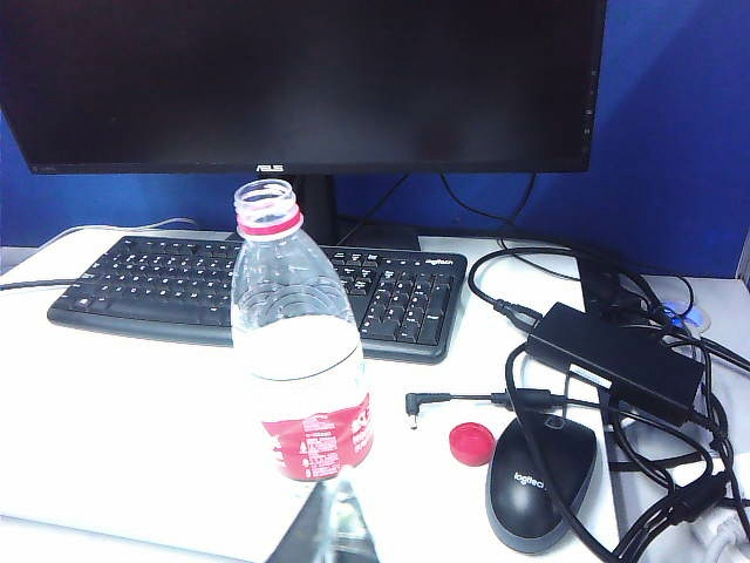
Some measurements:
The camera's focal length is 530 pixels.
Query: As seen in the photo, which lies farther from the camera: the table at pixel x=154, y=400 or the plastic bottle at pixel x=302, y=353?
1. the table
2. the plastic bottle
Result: 1
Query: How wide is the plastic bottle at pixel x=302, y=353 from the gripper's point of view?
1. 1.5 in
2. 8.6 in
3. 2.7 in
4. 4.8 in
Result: 3
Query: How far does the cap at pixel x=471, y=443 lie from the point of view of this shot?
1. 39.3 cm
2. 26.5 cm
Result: 1
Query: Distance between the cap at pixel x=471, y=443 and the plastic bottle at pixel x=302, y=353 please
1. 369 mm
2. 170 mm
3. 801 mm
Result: 2
